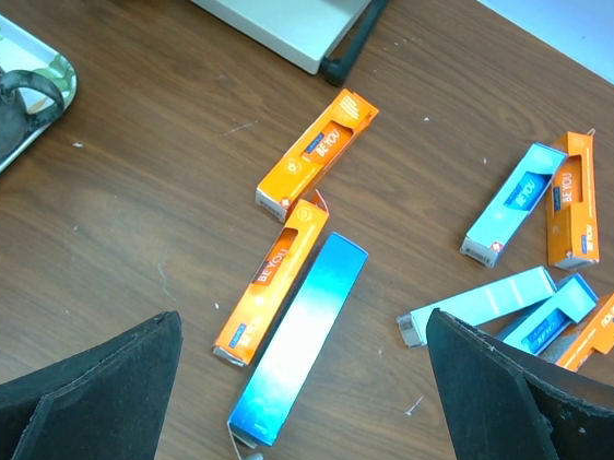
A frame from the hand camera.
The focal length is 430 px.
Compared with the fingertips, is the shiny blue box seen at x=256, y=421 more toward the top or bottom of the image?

Bottom.

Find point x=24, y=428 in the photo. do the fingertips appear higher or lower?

Higher.

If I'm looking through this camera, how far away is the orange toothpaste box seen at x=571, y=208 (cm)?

About 46.8 cm.

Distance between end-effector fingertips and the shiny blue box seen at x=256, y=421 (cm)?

About 21.3 cm.

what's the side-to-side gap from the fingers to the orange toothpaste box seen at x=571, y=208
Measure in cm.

Right by 29.2 cm.

